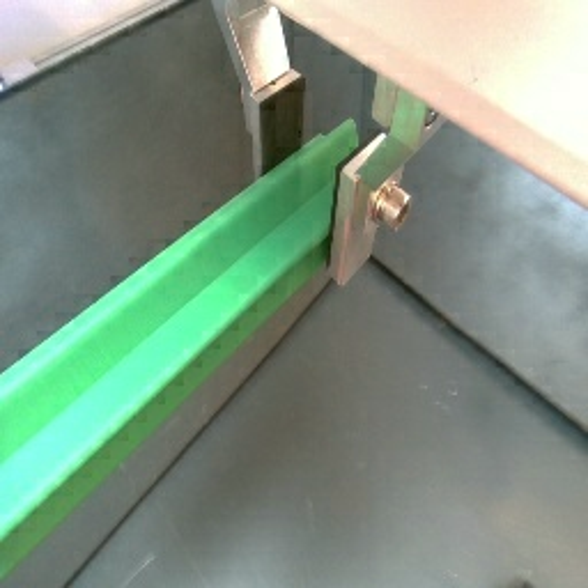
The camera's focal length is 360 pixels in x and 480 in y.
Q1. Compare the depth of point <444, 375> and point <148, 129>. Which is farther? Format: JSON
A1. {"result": "point <444, 375>"}

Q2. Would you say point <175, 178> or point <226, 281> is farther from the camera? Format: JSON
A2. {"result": "point <175, 178>"}

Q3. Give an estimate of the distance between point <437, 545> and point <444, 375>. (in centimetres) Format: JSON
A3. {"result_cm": 10.4}

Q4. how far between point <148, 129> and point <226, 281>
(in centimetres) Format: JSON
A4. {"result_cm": 17.3}

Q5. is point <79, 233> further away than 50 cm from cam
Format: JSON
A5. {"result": false}

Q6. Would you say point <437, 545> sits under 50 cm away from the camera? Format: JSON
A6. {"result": true}

